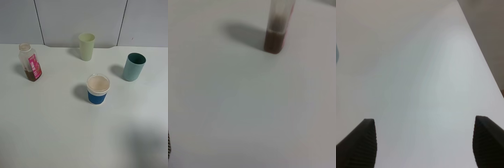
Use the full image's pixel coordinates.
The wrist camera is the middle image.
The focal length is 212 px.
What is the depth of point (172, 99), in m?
0.357
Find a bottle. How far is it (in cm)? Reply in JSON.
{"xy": [276, 32], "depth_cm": 39.2}
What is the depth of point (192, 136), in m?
0.315
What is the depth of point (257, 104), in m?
0.355
